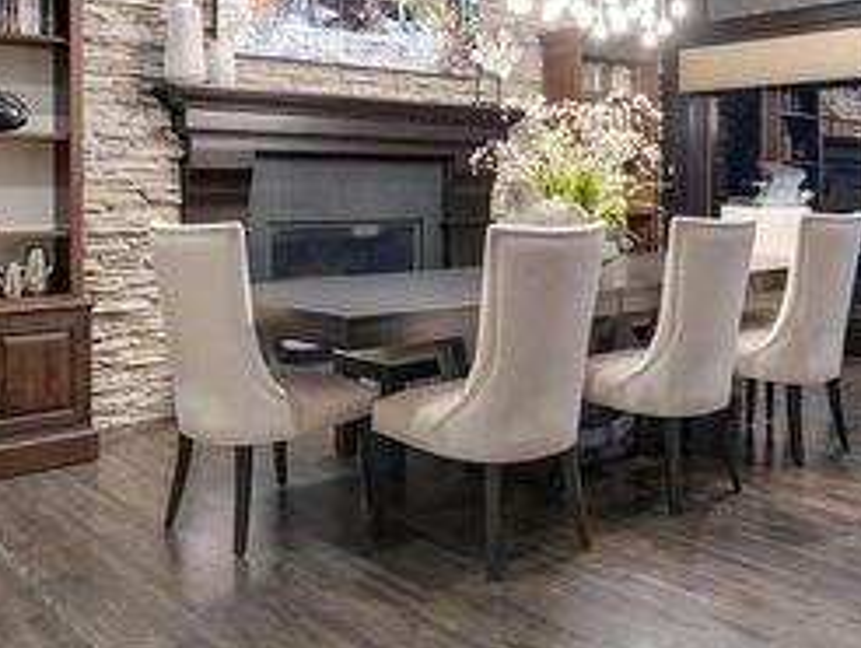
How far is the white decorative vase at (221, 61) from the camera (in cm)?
461.3
